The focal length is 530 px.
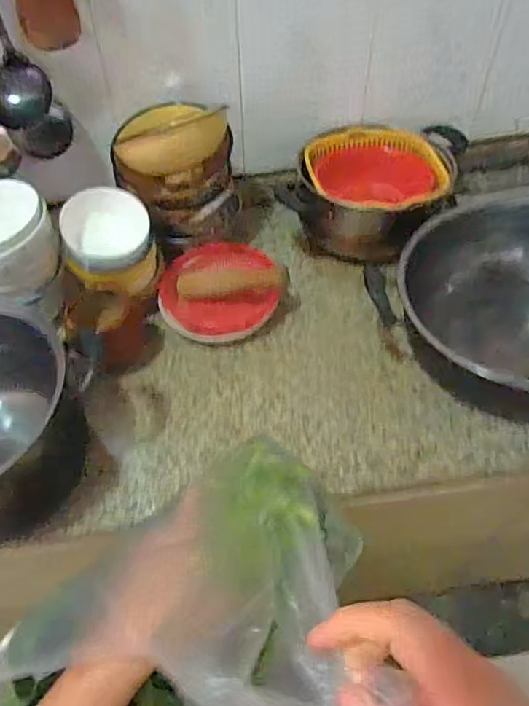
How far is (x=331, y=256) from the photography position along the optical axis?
2.991 feet

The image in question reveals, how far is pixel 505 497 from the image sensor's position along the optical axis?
1549 mm

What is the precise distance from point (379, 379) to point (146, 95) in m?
0.558

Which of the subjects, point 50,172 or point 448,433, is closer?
point 448,433

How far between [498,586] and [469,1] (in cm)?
137.9

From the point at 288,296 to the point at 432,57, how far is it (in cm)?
50.9

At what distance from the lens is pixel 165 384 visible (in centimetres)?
74.0

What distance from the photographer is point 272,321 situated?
0.814 meters

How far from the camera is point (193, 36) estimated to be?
830mm

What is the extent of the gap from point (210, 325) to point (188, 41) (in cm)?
42.0

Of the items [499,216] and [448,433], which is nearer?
[448,433]

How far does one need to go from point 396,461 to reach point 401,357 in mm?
178

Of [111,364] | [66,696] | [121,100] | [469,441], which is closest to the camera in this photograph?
[66,696]

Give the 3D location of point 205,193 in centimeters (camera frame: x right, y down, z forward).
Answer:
(-9.0, -23.4, 80.9)

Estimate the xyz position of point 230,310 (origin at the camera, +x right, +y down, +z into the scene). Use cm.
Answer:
(-5.7, -6.5, 86.2)

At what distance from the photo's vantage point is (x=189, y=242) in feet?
2.708

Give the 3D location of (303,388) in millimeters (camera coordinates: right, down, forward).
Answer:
(52, 52, 734)

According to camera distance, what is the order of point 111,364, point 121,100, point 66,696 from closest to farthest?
1. point 66,696
2. point 111,364
3. point 121,100

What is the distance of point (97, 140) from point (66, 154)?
5.3 centimetres

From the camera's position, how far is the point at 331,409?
71.0 cm

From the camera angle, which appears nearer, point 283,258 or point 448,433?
point 448,433

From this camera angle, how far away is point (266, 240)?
0.945 meters

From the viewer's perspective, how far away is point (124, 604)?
0.322 metres
